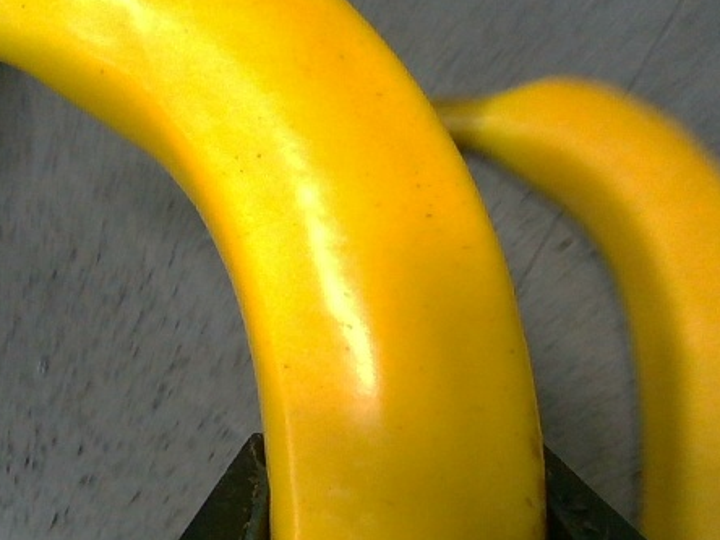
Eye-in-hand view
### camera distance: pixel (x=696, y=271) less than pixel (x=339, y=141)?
Nope.

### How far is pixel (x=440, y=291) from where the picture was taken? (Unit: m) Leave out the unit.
0.078

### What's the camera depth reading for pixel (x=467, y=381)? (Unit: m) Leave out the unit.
0.076

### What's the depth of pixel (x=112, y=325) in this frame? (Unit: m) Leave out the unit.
0.194

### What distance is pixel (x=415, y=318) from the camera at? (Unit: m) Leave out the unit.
0.076

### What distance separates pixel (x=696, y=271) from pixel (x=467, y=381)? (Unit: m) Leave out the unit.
0.136

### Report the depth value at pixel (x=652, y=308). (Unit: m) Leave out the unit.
0.193

